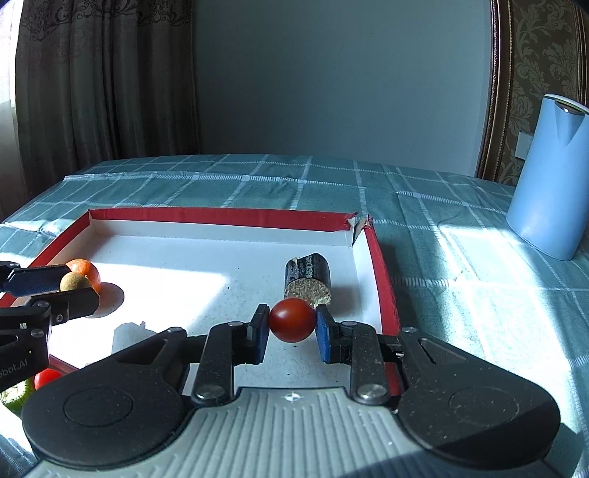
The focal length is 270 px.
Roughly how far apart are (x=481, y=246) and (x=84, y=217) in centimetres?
48.0

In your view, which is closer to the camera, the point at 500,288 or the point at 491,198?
the point at 500,288

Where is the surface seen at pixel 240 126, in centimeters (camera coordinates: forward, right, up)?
(112.7, -22.7, 52.7)

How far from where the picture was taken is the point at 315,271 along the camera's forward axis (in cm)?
18.9

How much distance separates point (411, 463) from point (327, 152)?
1095 mm

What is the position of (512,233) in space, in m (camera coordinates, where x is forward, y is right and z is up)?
(0.315, 0.331, 0.018)

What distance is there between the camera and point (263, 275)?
0.23m

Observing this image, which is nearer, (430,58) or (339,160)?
(339,160)

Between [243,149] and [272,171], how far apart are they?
0.80 m

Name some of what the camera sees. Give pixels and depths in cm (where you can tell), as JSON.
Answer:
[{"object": "green fruit", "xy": [17, 397]}, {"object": "small red tomato", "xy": [46, 378]}, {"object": "teal checked tablecloth", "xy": [460, 265], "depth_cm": 24.7}, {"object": "blue kettle", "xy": [549, 177]}]

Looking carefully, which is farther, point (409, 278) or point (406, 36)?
point (406, 36)

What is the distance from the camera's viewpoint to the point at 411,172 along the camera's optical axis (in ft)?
1.63

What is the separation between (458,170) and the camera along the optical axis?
33.41 inches

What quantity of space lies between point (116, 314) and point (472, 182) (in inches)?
25.47

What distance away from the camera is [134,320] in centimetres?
18.4

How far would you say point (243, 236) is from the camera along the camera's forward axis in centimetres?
27.1

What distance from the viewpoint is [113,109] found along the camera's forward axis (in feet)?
2.52

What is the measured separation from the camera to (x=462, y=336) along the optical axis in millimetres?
172
